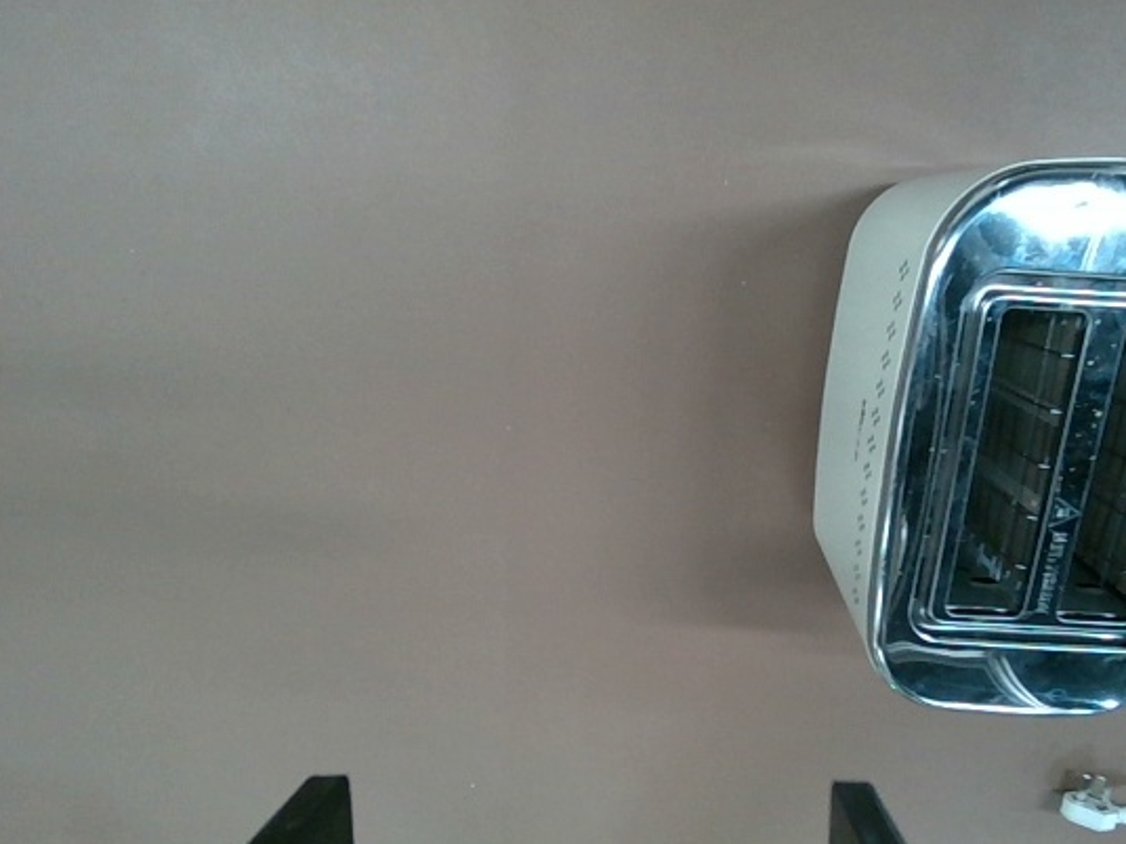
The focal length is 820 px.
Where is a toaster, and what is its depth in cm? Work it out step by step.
Location: (1055, 347)
Edge pixels: (999, 711), (1086, 161)
Apparent size = sqrt((1086 - 999)^2 + (711 - 161)^2) = 557 px
True size ≈ 24.2 cm
Depth = focal length * true size / apparent size = 820 * 24.2 / 557 = 35.6 cm
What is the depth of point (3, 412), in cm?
52.9
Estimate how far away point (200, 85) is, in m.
0.46
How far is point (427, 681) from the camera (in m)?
0.59
